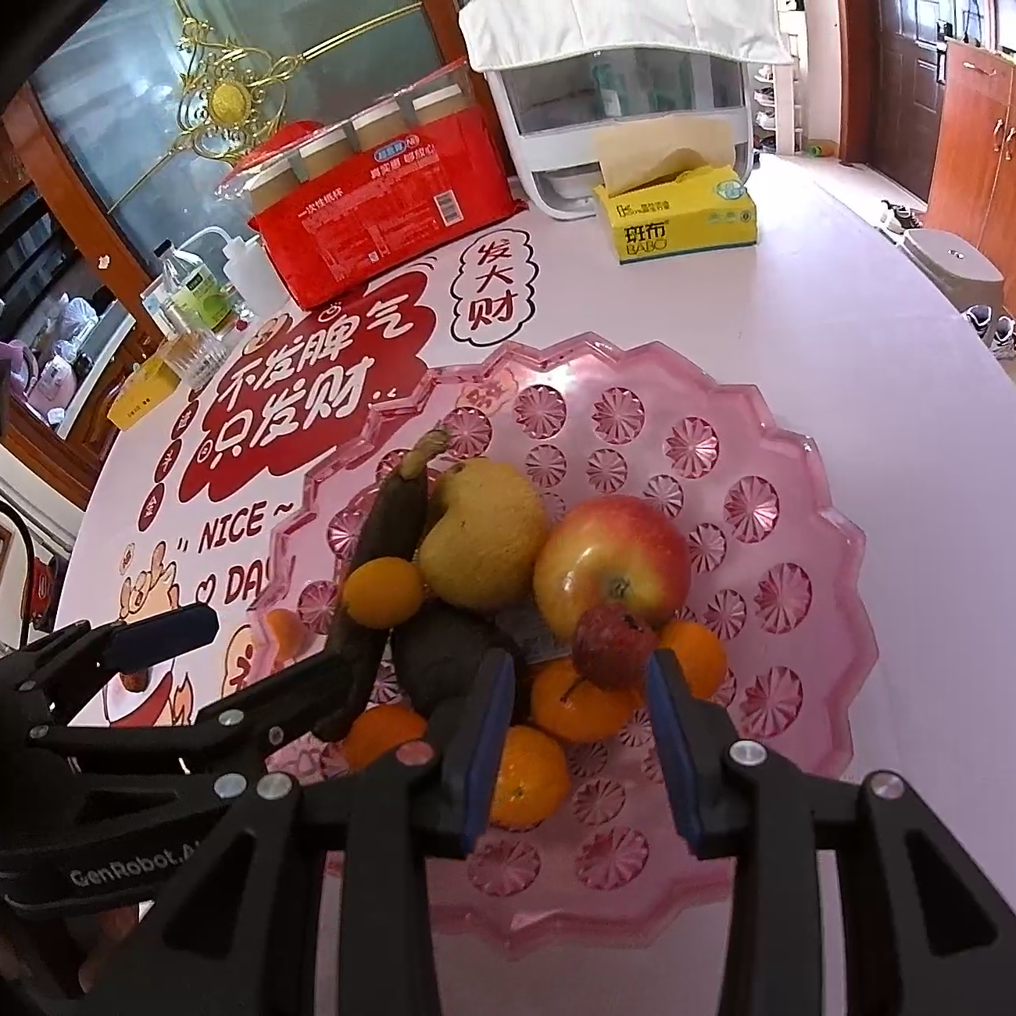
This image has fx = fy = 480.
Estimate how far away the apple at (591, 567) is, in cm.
19.4
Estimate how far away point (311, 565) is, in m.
0.223
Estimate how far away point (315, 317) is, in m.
0.466
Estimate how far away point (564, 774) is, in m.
0.166
